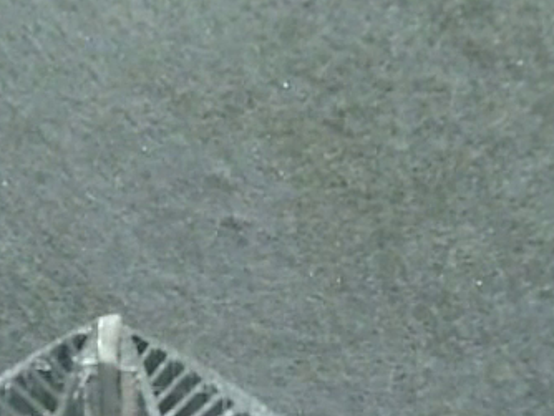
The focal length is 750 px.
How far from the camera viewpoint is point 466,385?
0.142 metres

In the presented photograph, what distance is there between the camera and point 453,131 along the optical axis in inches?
5.77

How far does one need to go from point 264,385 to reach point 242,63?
0.203 feet

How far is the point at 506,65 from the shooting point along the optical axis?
0.486ft

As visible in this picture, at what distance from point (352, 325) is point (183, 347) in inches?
1.25

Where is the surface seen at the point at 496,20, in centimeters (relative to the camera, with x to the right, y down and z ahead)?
(4.1, -3.5, 14.9)

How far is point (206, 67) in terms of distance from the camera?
0.147m

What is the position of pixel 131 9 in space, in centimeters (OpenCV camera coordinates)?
(-2.9, -4.0, 14.8)

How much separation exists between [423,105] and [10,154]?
8.0 cm

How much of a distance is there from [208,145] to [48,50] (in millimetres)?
38

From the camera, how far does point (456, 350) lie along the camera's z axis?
14.3 centimetres

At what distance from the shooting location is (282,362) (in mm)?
141

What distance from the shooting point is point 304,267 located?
0.143m

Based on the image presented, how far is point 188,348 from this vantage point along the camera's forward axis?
0.141m

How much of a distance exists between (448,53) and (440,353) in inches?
2.21

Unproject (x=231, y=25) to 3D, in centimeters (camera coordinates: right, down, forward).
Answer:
(-0.9, -3.6, 14.8)

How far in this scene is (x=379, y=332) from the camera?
0.142 m
